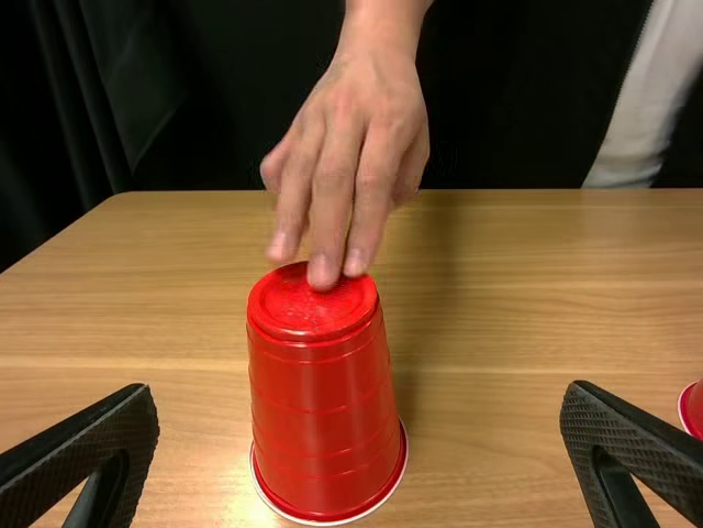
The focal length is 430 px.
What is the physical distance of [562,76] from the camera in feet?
1.865

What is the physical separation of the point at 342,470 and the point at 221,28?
591 millimetres

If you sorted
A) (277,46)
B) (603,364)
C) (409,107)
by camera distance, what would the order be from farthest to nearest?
(277,46)
(603,364)
(409,107)

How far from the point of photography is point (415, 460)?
250 mm

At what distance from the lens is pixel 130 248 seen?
1.584ft

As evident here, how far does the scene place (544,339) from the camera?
0.336m

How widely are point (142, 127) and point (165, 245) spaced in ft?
0.869

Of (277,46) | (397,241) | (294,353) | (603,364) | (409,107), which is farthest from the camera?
(277,46)

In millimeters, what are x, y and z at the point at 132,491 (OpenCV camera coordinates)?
(-38, 39, 72)

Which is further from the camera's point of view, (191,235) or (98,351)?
(191,235)

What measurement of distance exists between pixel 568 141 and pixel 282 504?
1.956ft

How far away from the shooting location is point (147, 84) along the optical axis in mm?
613

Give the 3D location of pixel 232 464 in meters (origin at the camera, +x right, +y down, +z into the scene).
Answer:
(-0.072, 0.119, 0.250)

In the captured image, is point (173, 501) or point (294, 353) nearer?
point (294, 353)

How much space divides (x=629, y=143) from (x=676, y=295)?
1.037 feet

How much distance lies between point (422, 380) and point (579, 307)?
6.56 inches

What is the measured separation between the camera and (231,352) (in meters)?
0.333

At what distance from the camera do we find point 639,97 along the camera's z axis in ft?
1.887

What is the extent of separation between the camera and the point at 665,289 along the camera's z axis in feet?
1.274

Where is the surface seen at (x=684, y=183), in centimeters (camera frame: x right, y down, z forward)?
(48.7, -11.7, 62.8)

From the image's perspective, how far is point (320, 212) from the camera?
200 millimetres

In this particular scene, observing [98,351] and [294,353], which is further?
[98,351]

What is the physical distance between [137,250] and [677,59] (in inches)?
27.61
